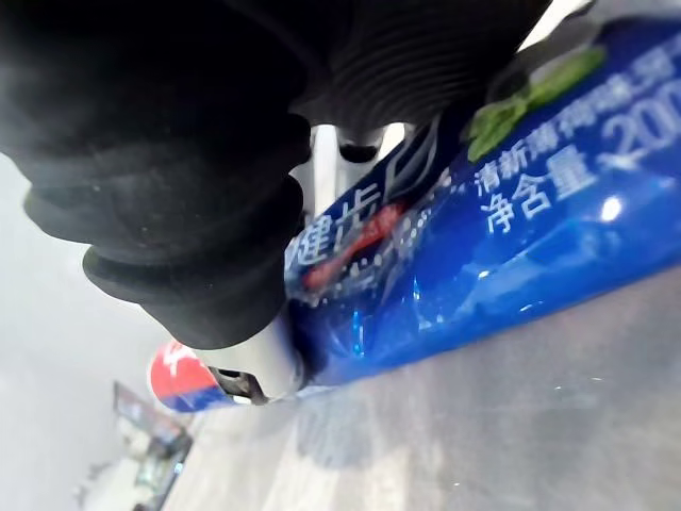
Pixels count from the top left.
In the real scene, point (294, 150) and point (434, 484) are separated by 10.1 cm, point to point.
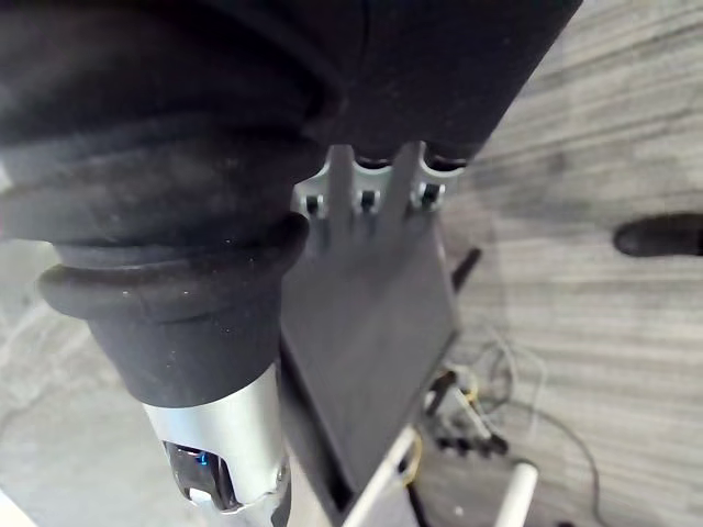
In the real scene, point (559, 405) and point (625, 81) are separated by 69.2 cm, point to point.
